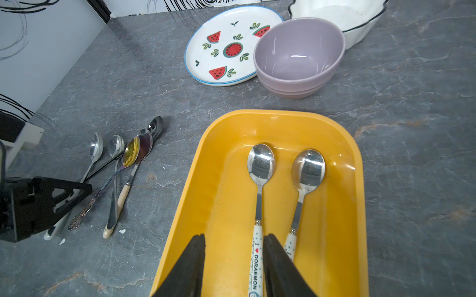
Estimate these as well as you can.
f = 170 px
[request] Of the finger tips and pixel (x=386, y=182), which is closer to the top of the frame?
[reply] pixel (x=386, y=182)
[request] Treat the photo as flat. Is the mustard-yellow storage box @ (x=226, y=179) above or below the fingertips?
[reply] above
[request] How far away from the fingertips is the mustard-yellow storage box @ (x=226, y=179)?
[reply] 144 mm
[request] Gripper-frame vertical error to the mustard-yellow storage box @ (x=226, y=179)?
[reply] 56 mm down
